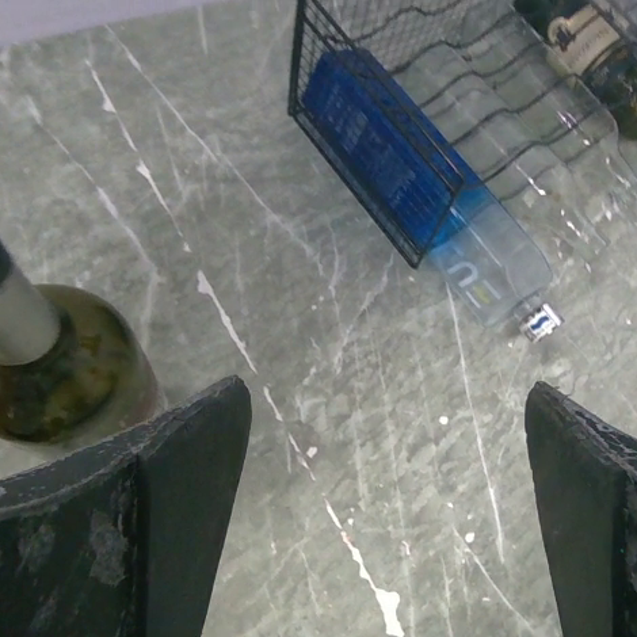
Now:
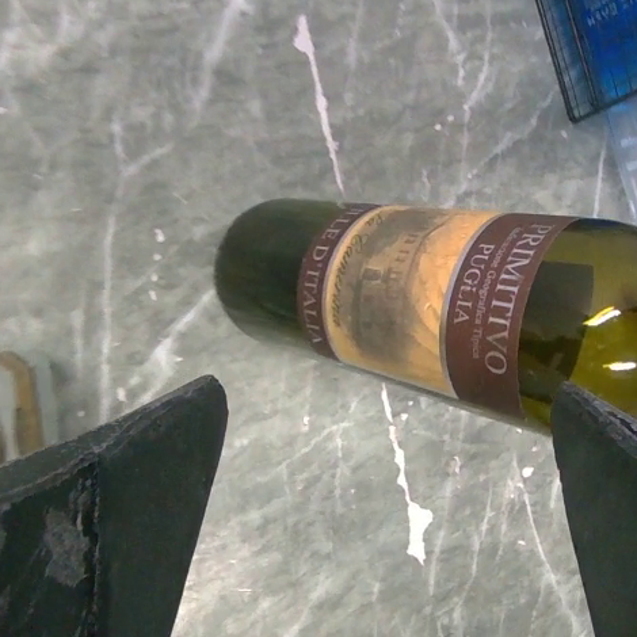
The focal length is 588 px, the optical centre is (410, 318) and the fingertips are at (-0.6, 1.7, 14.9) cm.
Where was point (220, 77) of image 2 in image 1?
[154, 328]
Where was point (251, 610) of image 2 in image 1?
out of view
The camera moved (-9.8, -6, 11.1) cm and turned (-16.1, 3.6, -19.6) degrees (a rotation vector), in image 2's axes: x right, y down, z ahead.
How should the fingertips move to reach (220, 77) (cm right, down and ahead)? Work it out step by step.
Match in image 1: (154, 328)
Lens distortion: small
Corrected for the turn = (154, 328) rotated by (16.1, -3.6, 19.6) degrees = (135, 57)
Parallax in x = 135 − 220 = -85 px
Pixels from centre = 135 − 410 = -275 px
Depth = (focal length × move right − pixels from centre × move ahead) ÷ parallax = (588 × (-9.8) − (-275) × 11.1) ÷ (-85) = (-5762.4 − (-3052.5)) ÷ (-85) = -2709.9 ÷ (-85) = 31.9 cm
Right of the camera ≈ -10.4 cm
Down from the camera ≈ -13.2 cm
Offset = (right, down, depth) − fingertips = (-10.4, -13.2, 31.9) − (-0.6, 1.7, 14.9) = (-9.8, -14.9, 17.0) cm
Between the fingers? no
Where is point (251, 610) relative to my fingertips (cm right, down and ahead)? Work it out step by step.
Match in image 1: out of view, so can't triangulate
Depth ≈ 31.8 cm
Right of the camera ≈ -8.7 cm
Down from the camera ≈ 16.0 cm
Offset = (right, down, depth) − fingertips = (-8.7, 16.0, 31.8) − (-0.6, 1.7, 14.9) = (-8.1, 14.3, 16.9) cm
Between the fingers? no
